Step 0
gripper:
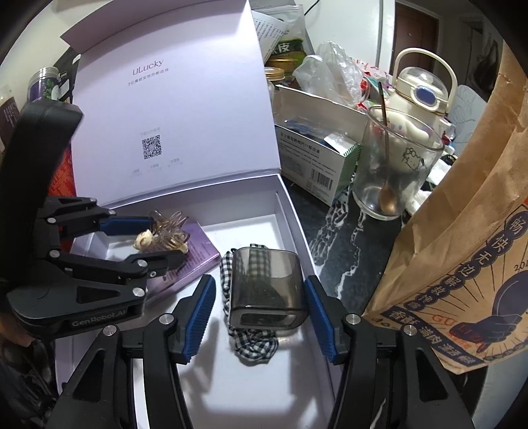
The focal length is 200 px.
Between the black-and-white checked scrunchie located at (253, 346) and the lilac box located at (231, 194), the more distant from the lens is the lilac box.
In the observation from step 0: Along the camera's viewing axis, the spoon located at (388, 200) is 18.7 cm out.
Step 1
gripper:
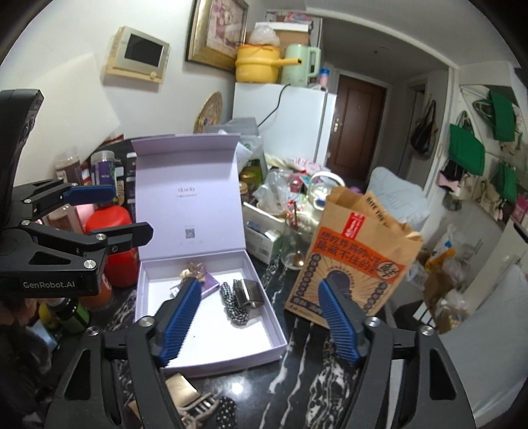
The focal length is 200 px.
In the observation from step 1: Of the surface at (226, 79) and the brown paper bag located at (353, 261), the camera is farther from the surface at (226, 79).
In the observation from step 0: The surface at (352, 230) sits 20.3 cm from the camera.
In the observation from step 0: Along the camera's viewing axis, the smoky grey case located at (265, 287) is 9.9 cm out.
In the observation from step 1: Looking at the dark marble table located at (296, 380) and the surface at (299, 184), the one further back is the surface at (299, 184).
